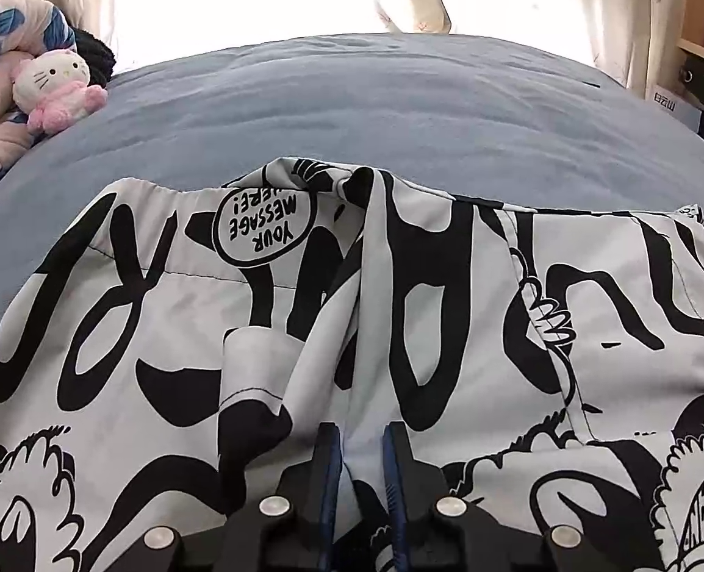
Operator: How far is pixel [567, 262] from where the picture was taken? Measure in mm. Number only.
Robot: 192
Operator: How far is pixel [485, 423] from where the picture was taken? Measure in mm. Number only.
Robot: 131
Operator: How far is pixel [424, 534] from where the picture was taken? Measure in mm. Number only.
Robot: 65
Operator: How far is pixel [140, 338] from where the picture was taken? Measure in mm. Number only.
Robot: 167
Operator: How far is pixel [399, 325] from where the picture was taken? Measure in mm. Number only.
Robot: 153
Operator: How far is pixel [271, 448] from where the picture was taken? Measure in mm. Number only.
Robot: 107
